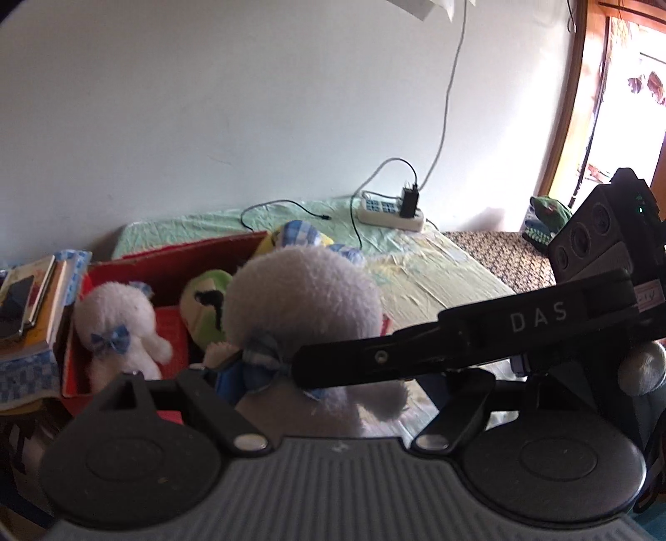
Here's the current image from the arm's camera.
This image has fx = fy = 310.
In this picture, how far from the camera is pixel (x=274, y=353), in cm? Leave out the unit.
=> 11.6
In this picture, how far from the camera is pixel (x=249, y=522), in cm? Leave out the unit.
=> 3.6
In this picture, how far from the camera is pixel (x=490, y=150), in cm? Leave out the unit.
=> 100.7
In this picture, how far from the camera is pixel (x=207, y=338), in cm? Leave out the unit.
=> 24.7
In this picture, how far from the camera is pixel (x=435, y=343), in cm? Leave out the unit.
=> 8.8
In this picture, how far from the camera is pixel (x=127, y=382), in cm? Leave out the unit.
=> 7.9
